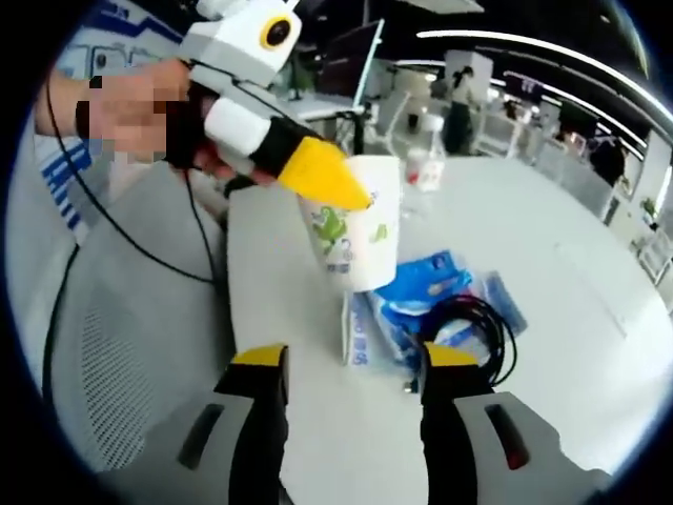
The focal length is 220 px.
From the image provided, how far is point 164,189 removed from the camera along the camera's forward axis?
24.6cm

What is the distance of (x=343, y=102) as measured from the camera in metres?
0.453

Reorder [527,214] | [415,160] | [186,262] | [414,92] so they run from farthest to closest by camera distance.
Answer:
[414,92]
[527,214]
[415,160]
[186,262]

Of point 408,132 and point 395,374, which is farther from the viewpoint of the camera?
point 408,132

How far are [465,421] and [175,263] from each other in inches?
12.43

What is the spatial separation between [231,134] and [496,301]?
11.53 inches

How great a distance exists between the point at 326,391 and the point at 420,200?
290 millimetres

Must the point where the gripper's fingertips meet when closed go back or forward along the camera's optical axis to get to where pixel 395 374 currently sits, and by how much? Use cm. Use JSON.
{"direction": "forward", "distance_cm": 5.1}

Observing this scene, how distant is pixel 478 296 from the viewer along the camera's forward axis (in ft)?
0.767

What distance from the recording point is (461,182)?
0.492 m

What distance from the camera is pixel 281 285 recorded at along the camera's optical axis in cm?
25.9

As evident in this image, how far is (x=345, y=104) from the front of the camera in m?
0.448

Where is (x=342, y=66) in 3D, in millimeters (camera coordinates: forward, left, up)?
(441, 13, 466)

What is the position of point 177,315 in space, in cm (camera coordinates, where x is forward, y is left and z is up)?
(18.9, 19.2, -7.7)

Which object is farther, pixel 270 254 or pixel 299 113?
pixel 299 113

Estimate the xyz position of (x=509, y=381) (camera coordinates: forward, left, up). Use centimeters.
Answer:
(15.5, -17.1, -14.2)

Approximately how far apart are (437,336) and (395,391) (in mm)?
67

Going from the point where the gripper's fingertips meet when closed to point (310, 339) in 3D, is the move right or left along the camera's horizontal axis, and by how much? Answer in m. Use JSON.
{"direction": "left", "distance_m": 0.048}

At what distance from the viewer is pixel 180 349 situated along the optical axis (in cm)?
16.7

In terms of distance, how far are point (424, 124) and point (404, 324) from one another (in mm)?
259

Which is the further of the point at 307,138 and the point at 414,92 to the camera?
the point at 414,92

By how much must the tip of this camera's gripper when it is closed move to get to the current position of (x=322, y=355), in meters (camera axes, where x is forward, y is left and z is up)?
(0.068, 0.035, -0.049)

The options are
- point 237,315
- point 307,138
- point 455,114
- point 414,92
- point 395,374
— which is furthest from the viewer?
point 414,92

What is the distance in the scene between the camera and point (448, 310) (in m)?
0.202

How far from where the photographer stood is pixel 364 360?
0.184 metres

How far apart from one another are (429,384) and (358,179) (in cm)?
10.5

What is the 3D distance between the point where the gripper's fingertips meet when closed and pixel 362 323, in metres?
0.081
